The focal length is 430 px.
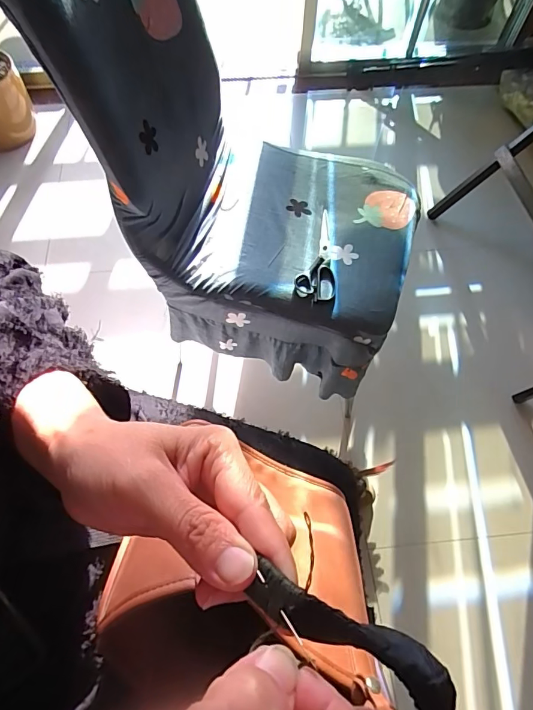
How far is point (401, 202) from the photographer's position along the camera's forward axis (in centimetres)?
84.1

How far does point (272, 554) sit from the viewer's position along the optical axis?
0.156 meters

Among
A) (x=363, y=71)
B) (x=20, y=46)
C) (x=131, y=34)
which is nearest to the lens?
(x=131, y=34)

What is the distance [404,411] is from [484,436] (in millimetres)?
197

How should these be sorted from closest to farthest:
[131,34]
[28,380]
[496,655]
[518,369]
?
[28,380]
[131,34]
[496,655]
[518,369]

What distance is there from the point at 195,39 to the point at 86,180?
0.845 m

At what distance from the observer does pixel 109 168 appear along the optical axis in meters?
0.563

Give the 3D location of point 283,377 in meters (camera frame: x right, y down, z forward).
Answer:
(0.036, 0.046, 0.907)

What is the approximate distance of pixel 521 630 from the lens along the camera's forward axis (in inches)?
35.41

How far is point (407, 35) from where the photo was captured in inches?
67.42

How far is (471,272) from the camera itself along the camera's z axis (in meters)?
1.302

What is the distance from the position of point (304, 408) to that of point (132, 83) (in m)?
0.816

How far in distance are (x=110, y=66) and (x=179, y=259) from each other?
29.6cm

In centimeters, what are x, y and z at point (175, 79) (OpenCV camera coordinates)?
(-13.9, -42.2, 63.8)

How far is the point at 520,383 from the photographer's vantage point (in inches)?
43.51

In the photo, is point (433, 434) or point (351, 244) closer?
point (351, 244)

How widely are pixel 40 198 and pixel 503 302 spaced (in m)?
1.513

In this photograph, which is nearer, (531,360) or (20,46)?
(531,360)

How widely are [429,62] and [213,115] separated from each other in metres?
1.366

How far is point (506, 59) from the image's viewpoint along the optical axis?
1523 mm

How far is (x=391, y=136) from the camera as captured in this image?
1571 millimetres

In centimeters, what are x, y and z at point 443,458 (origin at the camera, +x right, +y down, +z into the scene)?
(43.2, 25.1, 106.4)

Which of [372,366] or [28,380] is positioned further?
[372,366]
